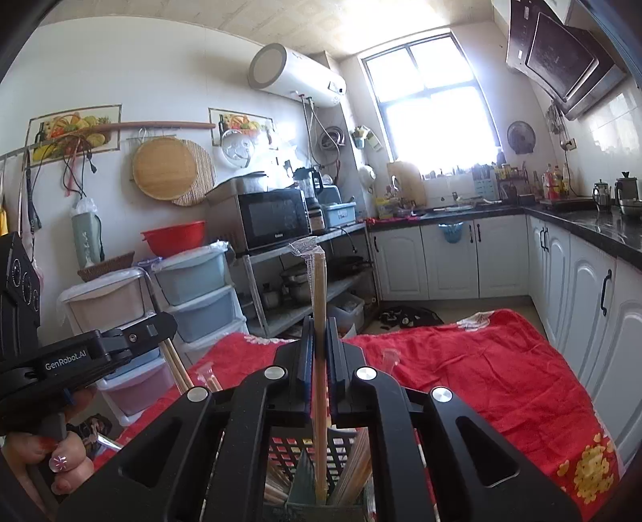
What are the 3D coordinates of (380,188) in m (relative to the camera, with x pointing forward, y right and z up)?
(2.266, 0.604, 0.737)

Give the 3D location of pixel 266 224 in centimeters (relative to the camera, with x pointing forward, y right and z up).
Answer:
(111.7, -24.2, 18.4)

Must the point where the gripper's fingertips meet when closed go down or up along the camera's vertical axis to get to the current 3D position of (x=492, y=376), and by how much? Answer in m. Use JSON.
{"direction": "down", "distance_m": 0.142}

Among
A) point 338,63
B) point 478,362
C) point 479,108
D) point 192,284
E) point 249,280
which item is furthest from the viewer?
point 338,63

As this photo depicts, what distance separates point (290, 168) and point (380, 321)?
137.0 cm

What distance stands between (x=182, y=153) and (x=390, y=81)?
2228 millimetres

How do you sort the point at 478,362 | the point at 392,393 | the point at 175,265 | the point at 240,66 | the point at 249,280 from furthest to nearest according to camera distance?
the point at 240,66 → the point at 249,280 → the point at 175,265 → the point at 478,362 → the point at 392,393

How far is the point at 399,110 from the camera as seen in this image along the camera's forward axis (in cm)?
207.0

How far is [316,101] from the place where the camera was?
1.818 meters

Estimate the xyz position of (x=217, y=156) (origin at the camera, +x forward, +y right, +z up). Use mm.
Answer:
(1303, -612, 651)

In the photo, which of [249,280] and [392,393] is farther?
[249,280]

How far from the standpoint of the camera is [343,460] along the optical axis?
18.0 centimetres

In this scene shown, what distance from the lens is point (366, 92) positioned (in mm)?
2118

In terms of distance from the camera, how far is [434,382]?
0.335 m

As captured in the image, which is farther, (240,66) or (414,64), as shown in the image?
(414,64)

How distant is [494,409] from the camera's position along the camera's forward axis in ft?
0.749

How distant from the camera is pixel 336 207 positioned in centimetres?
167.3

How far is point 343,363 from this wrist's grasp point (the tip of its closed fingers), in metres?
0.044

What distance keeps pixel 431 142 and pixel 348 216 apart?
119.1 centimetres

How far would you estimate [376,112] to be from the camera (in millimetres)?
2127

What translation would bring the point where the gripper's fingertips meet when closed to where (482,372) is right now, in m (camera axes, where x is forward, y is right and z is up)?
(0.180, 0.266, -0.140)

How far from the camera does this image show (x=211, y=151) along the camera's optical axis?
126.6 centimetres

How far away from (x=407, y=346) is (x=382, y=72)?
2806 millimetres

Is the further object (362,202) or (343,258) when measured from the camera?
(362,202)

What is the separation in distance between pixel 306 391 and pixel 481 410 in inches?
12.71

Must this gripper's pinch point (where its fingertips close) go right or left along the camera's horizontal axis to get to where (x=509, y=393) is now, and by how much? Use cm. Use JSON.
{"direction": "right", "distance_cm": 27.7}

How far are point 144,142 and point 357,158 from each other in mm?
1769
